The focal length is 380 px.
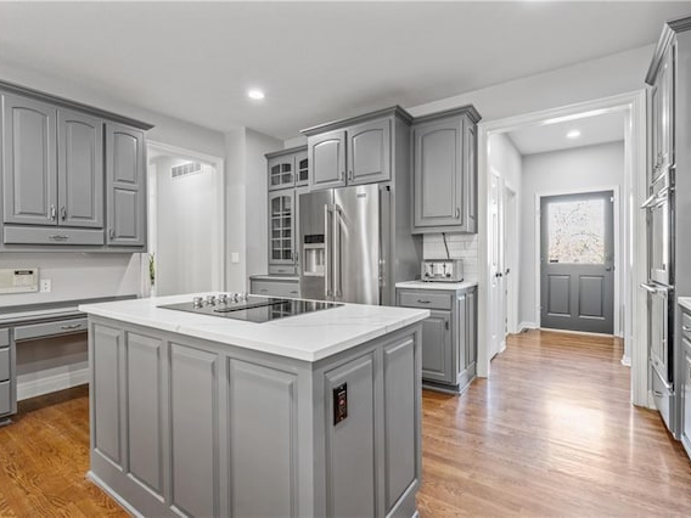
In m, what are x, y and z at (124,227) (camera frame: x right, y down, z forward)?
(-2.01, -0.28, 3.48)

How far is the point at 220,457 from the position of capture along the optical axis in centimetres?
143

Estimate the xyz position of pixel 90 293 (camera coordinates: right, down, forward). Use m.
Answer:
(-2.39, 0.32, 3.60)

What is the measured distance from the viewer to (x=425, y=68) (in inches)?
123

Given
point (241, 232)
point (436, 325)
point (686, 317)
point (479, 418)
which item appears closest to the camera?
point (686, 317)

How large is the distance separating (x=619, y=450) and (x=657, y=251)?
132cm

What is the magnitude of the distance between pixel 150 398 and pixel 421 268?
2.77 meters

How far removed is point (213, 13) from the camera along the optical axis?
2.44m

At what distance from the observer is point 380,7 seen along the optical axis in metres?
2.37

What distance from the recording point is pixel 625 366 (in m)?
3.81

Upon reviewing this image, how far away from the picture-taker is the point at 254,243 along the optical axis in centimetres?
482

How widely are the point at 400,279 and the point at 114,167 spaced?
275 cm

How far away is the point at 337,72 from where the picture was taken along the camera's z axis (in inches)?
127

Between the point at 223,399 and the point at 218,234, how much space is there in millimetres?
3678

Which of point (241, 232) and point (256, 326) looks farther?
point (241, 232)

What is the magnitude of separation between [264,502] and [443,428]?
164cm

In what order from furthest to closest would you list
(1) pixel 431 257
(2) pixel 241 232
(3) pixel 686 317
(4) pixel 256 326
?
(2) pixel 241 232
(1) pixel 431 257
(3) pixel 686 317
(4) pixel 256 326

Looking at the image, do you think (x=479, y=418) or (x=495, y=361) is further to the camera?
(x=495, y=361)

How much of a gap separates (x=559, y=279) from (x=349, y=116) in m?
4.01

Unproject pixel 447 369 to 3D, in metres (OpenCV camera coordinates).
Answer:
(0.87, 0.94, 3.19)

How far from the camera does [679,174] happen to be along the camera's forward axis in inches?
82.5

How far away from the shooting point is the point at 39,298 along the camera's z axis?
329 cm

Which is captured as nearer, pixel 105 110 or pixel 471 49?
pixel 471 49
